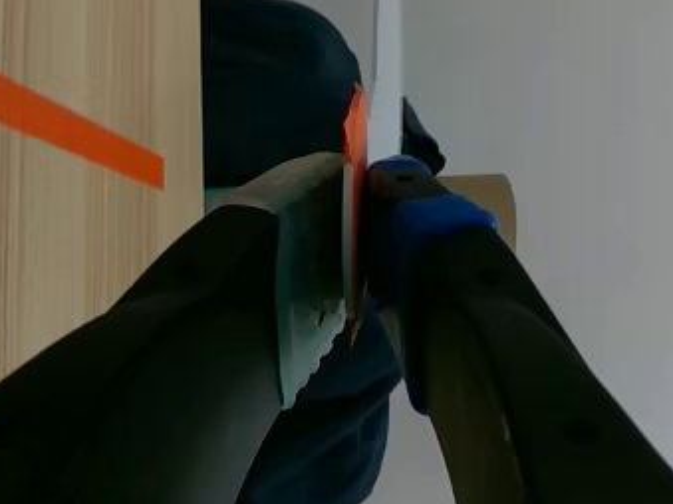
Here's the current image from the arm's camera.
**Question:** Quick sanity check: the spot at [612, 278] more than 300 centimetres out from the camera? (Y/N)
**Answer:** N

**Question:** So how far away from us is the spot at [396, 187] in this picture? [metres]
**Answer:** Roughly 0.114 metres.

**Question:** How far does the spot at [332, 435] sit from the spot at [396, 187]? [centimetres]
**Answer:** Roughly 49.2 centimetres.

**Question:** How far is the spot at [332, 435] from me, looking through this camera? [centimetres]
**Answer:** It's roughly 58.5 centimetres from the lens.

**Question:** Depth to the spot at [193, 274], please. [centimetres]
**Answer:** Somewhere near 9.1 centimetres.

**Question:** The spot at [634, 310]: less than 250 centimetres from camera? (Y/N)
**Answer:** Y

